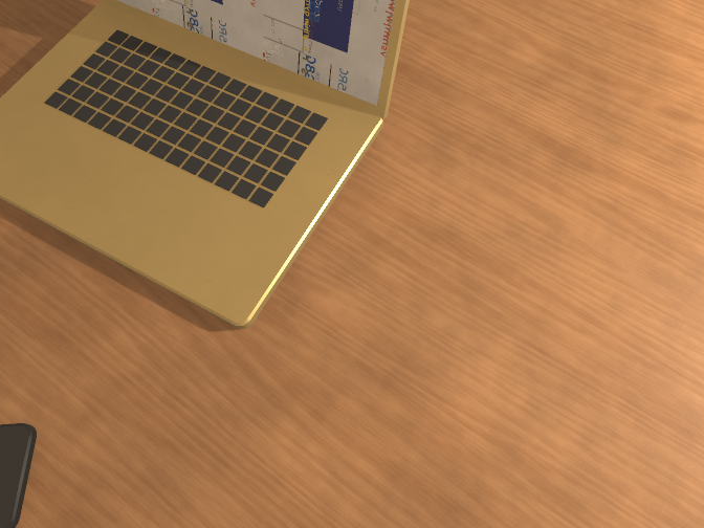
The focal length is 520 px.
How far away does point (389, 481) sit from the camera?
37.7cm

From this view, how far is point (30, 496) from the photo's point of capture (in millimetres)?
400

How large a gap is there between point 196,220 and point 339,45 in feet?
0.673

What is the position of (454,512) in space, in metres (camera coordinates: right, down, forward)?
(0.073, 0.177, 0.363)

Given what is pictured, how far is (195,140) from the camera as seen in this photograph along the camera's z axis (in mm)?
504

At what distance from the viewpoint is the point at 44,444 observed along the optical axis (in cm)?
41.5

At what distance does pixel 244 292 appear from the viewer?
17.17 inches

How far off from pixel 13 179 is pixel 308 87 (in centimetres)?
28.7

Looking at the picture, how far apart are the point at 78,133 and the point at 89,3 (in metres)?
0.197

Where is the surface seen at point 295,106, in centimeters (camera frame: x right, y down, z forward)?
(-5.4, -15.4, 51.2)

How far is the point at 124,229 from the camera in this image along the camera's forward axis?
0.472 metres

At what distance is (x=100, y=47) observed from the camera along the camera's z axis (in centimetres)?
56.6

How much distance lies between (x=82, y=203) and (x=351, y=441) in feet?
1.055

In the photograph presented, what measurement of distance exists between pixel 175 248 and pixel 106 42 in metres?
0.268

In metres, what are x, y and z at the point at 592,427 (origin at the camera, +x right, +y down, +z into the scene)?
(0.181, 0.123, 0.375)

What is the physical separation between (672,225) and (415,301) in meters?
0.238

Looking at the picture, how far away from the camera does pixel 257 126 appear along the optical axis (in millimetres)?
506

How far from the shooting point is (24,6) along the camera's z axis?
0.622 meters
